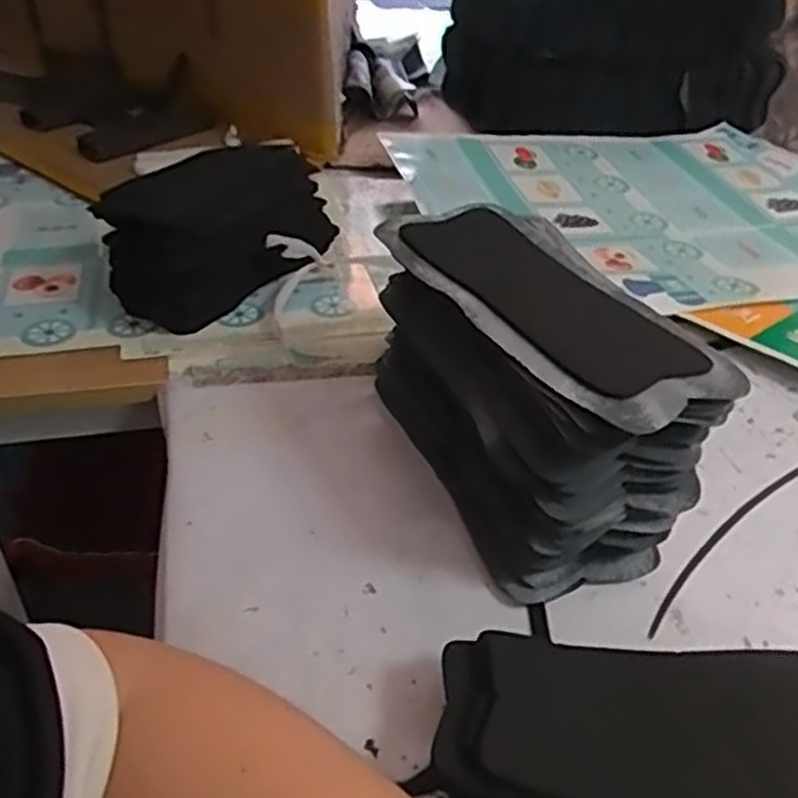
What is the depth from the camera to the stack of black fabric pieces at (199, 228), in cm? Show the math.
Edge pixels: (109, 280), (317, 189)
Physical size across the line of sight: about 19.9 cm
Apparent size = sqrt((317 - 109)^2 + (280 - 189)^2) = 227 px
Focal length: about 780 px
Distance from the camera = focal length * physical size / apparent size = 780 * 19.9 / 227 = 68.4 cm
